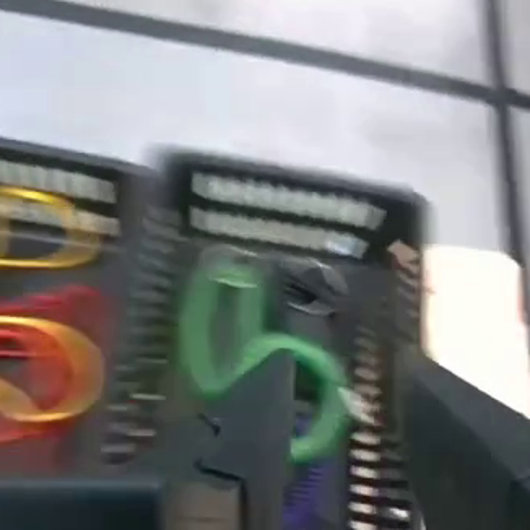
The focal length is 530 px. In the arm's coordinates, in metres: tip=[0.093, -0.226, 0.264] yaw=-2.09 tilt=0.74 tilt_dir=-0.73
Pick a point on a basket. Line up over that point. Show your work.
Basket: at (366, 374)
Going straight down, the gripper lands at: (276, 422)
Error right in the picture: about 0.037 m
Error up in the picture: about 0.019 m
Picture right, in the arm's axes = (cos(yaw), sin(yaw)) = (cos(-2.09), sin(-2.09)) = (-0.496, -0.868)
Picture up, in the arm's axes = (-sin(yaw), cos(yaw)) = (0.868, -0.496)
Move = error right * picture right + error up * picture up = 0.037 * (-0.496, -0.868) + 0.019 * (0.868, -0.496) = (-0.002, -0.042) m
Goal = tip + move = (0.093, -0.226) + (-0.002, -0.042) = (0.091, -0.268) m
Distance to move = sqrt((-0.002)^2 + (-0.042)^2) = 0.042 m
Lined up already (within 0.02 m)? 0.042 >= 0.02, so no
